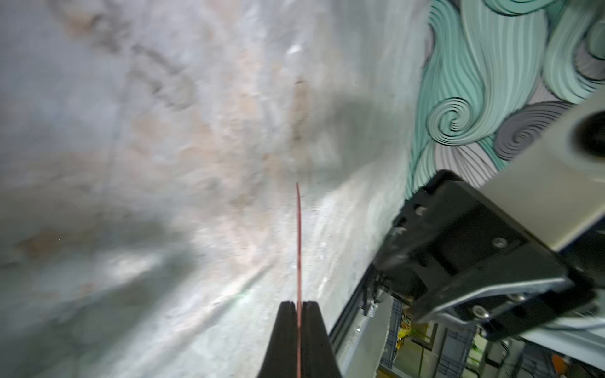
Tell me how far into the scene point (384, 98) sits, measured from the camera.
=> 0.305 meters
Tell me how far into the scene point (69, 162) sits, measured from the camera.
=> 0.062 meters
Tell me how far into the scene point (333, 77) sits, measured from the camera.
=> 0.178 meters
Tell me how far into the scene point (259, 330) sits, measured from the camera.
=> 0.150 meters
